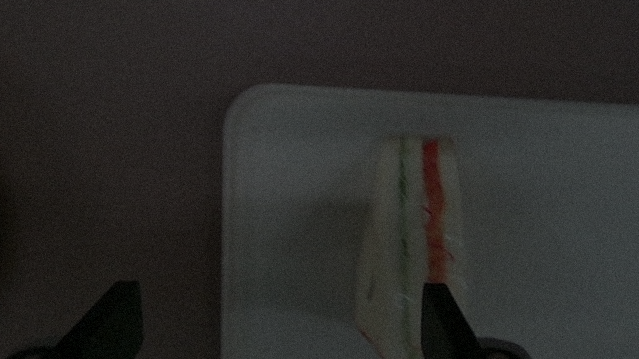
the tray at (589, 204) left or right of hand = Right
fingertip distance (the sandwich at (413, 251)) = 15.0 centimeters
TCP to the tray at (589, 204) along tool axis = 17.7 centimeters
